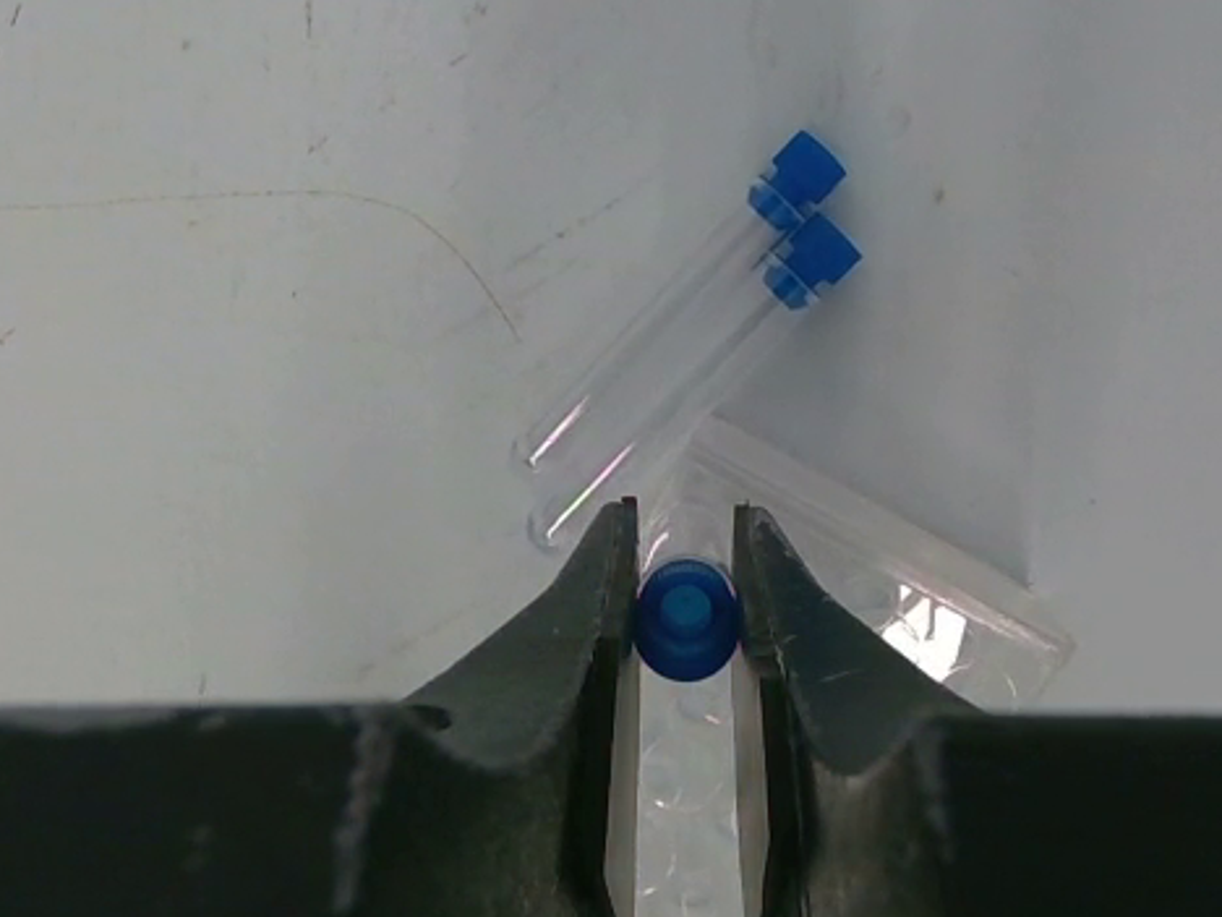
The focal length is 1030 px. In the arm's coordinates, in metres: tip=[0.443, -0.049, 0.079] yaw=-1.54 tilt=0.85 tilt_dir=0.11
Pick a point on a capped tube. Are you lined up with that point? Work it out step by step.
Capped tube: pixel (685, 620)
Going straight down, the gripper lands at: (687, 526)
Offset right in the picture ~ 0.003 m
Offset up in the picture ~ -0.006 m
Picture right, in the arm's axes = (cos(yaw), sin(yaw)) = (cos(-1.54), sin(-1.54)) = (0.031, -1.000)
Picture up, in the arm's axes = (-sin(yaw), cos(yaw)) = (1.000, 0.031)
Move = offset right * picture right + offset up * picture up = 0.003 * (0.031, -1.000) + (-0.006) * (1.000, 0.031) = (-0.006, -0.003) m
New position = tip + move = (0.443, -0.049) + (-0.006, -0.003) = (0.437, -0.052) m
Length of the move = sqrt((-0.006)**2 + (-0.003)**2) = 0.007 m
Lined up (within 0.02 m)? 0.007 < 0.02, so yes
